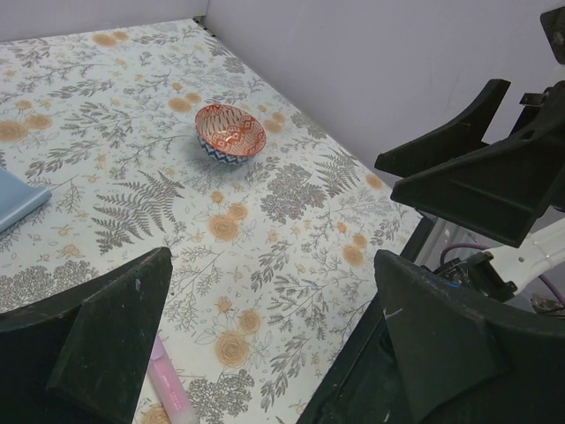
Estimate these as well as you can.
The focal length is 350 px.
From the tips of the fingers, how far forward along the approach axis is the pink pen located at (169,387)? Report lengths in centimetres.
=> 0.8 cm
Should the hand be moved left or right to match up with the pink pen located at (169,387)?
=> left
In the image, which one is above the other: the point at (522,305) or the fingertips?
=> the fingertips
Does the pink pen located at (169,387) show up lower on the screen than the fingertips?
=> yes
